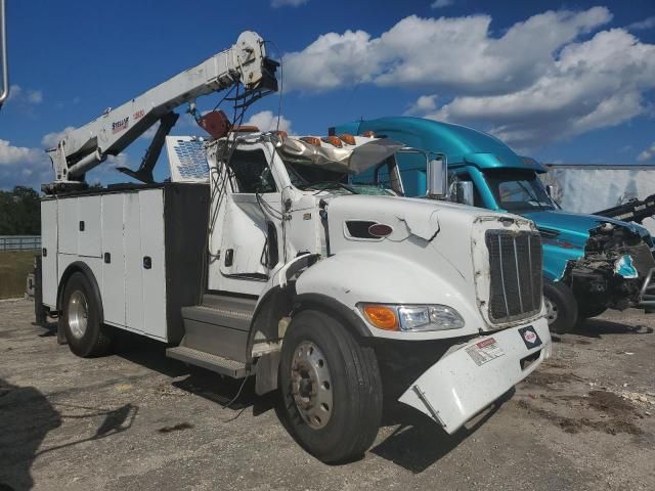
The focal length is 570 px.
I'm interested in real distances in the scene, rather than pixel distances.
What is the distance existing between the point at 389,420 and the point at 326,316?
145 centimetres

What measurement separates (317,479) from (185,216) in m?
3.06

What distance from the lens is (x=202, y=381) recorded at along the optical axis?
247 inches

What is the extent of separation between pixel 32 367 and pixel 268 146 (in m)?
4.25

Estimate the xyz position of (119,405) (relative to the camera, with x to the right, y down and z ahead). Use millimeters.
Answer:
(-2002, 1540, 5477)

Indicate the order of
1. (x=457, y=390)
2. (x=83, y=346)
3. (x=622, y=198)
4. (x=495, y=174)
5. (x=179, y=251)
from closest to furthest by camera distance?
(x=457, y=390)
(x=179, y=251)
(x=83, y=346)
(x=495, y=174)
(x=622, y=198)

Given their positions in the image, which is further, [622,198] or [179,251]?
[622,198]

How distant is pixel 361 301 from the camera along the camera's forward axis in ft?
12.6

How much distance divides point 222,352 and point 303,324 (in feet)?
4.32

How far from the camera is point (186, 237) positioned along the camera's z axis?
5832mm

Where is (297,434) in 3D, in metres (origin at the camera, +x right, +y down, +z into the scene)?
(-0.23, 1.42, 4.27)

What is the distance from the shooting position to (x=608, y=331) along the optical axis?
30.2ft

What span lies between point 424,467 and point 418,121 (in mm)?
6934

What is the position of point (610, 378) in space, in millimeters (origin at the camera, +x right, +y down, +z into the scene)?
(3161, 1492, 6363)

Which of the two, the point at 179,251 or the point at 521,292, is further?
the point at 179,251

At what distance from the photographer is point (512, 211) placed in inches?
359

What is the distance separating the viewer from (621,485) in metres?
3.77

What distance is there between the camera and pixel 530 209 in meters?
9.25

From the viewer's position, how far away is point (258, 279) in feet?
17.9

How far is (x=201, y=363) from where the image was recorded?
5059 millimetres

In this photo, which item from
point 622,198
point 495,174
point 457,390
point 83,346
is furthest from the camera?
point 622,198

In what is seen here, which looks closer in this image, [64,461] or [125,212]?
[64,461]

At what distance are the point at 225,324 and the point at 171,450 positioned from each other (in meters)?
1.19
